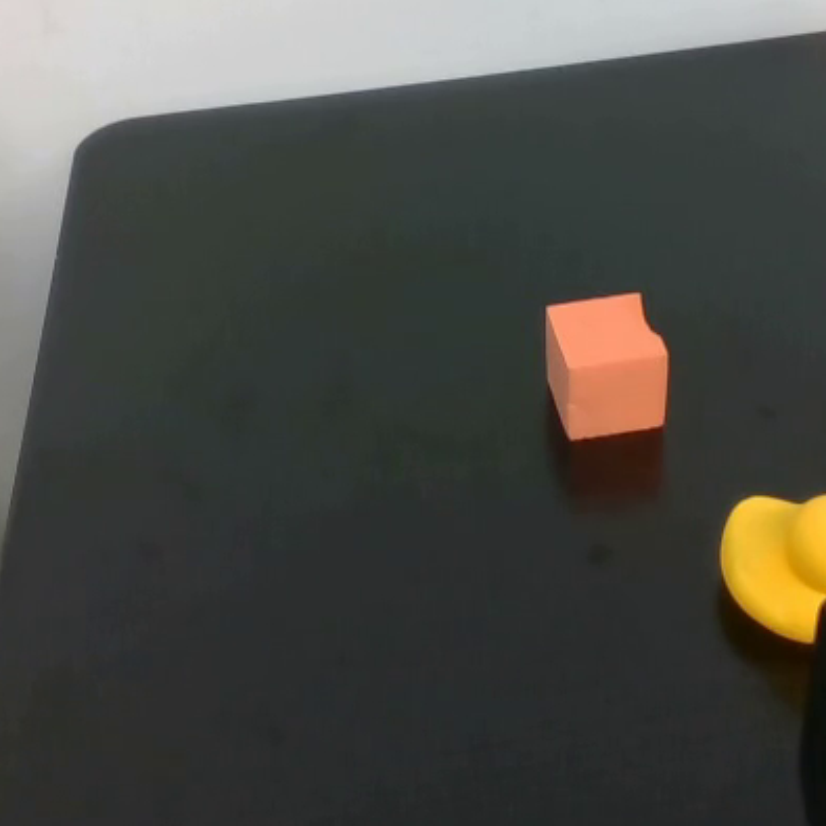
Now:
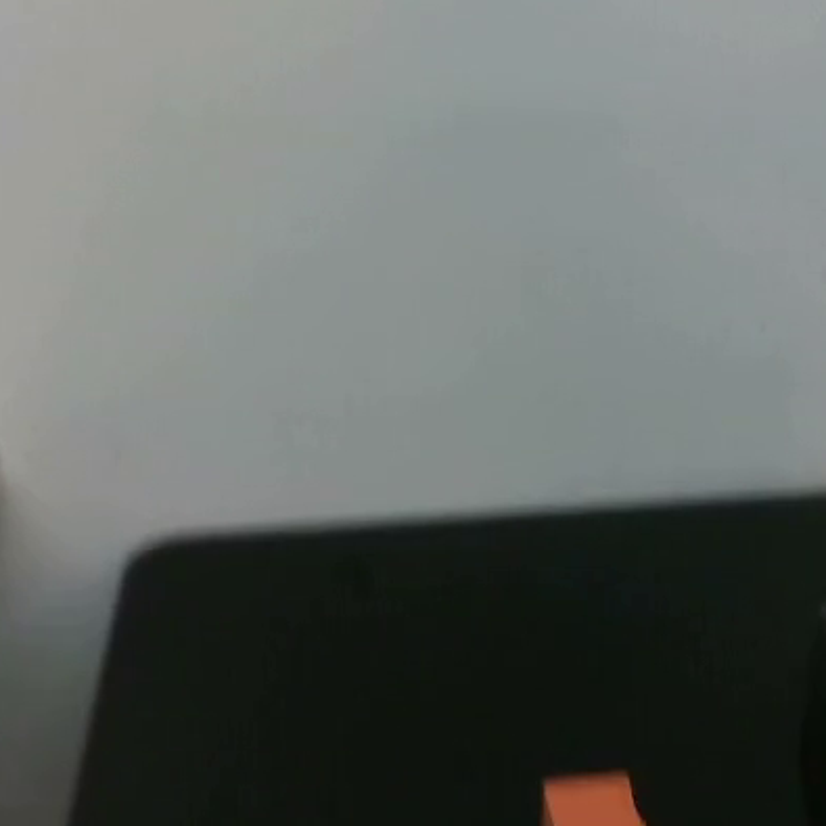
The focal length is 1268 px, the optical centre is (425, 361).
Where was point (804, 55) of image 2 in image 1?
out of view
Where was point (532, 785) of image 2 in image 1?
[535, 316]
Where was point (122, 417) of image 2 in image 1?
out of view
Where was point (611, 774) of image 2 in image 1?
[623, 296]
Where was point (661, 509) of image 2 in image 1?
[668, 56]
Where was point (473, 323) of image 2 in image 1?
out of view
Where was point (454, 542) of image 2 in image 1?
[440, 104]
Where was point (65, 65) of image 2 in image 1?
out of view
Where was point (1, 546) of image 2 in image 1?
out of view
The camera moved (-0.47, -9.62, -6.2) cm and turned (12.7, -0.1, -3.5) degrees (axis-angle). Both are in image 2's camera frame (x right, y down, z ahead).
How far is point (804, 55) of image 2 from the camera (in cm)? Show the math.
In image 1: out of view, so can't triangulate
Estimated depth ~ 66.4 cm
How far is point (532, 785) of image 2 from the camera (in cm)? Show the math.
In image 1: (535, 316)
Lens distortion: small
Corrected for the turn = (535, 316) rotated by (-12.7, 0.1, 3.5) degrees = (533, 607)
Parallax in y = 607 - 785 = -178 px
Pixels from centre = 607 - 361 = 246 px
Depth = (focal length * move down - pixels from centre * move ahead) / parallax = (1268 * (-9.62) - 246 * (-6.2)) / (-178) = (-12198.16 - (-1525.2)) / (-178) = -10672.96 / (-178) = 60.0 cm
